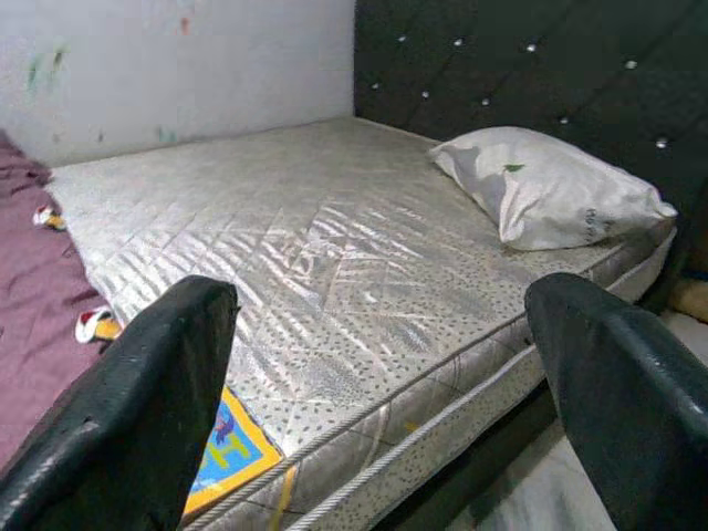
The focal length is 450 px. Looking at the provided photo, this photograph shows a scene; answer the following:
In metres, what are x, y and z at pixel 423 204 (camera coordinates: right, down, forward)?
(0.175, -0.145, 1.144)

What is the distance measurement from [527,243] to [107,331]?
2.531ft

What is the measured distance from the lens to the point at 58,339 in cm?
64.7

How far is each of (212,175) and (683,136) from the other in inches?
48.65

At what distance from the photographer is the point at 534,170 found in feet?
3.183

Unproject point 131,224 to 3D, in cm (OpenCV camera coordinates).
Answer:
(-50.2, -8.5, 102.0)

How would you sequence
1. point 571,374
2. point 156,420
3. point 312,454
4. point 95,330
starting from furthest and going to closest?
point 95,330, point 312,454, point 571,374, point 156,420

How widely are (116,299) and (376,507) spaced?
531 mm

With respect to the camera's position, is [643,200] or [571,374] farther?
[643,200]

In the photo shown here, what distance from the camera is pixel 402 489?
0.631m

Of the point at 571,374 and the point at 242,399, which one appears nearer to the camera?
the point at 571,374

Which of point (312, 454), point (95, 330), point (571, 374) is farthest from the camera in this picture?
point (95, 330)

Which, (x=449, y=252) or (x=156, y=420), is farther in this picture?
(x=449, y=252)

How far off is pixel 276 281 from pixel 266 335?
6.02 inches

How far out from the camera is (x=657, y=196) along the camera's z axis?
0.908 meters

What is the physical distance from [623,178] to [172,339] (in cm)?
106.1

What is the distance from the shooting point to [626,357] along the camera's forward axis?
2.75 inches

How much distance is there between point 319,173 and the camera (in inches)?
52.89

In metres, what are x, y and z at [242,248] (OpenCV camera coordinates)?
(-0.227, -0.027, 0.929)

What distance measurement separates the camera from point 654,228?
1.031 m

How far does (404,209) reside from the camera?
111.4cm

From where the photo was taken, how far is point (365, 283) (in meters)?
0.820

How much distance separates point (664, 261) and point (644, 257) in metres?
0.184
